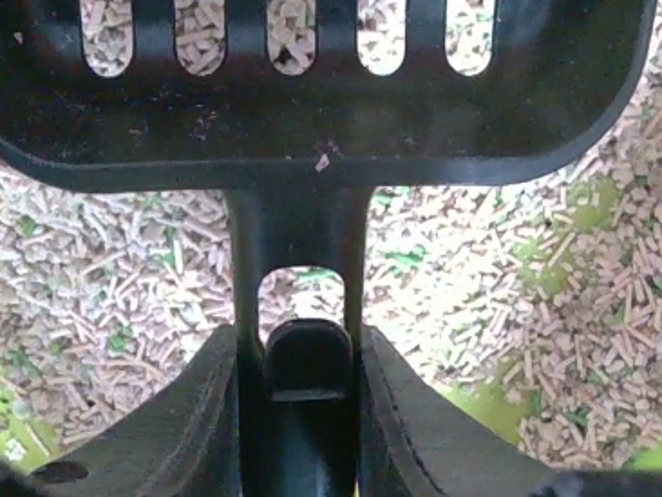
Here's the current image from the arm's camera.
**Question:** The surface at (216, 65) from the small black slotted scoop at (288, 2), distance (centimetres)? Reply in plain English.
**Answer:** Best guess: 2.1 cm.

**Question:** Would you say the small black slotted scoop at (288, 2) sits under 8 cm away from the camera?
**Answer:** nope

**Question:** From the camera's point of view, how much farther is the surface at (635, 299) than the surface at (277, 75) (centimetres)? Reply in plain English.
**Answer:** by 6.0 cm

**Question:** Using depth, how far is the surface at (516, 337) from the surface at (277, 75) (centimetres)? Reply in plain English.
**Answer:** Best guess: 11.3 cm.

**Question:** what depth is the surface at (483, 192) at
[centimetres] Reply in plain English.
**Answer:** It's about 18.6 cm away.

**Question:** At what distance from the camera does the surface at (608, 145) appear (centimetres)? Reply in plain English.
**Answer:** Estimated at 18.2 cm.

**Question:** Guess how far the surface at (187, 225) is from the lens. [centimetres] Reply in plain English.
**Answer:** About 17.3 cm from the camera.

